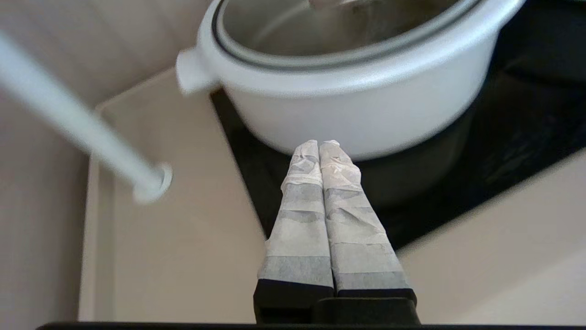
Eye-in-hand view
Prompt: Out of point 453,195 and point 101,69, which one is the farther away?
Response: point 101,69

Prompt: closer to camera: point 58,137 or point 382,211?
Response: point 382,211

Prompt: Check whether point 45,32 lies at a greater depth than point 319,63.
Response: Yes

